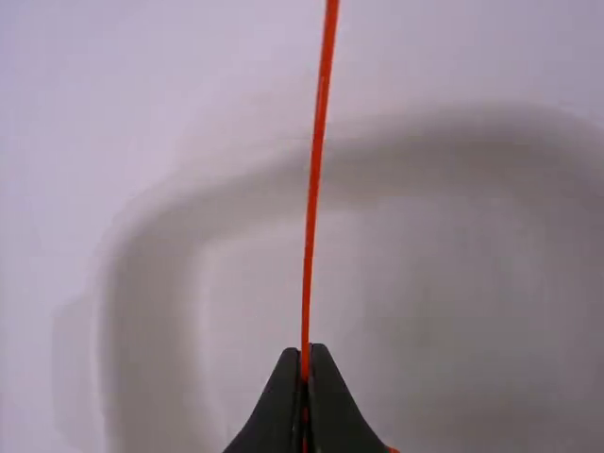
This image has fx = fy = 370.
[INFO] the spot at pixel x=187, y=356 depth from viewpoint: 18.1 cm
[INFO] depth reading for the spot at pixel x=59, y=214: 22.9 cm
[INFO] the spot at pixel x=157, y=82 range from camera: 21.0 cm
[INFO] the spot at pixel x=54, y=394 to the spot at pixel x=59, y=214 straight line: 10.8 cm
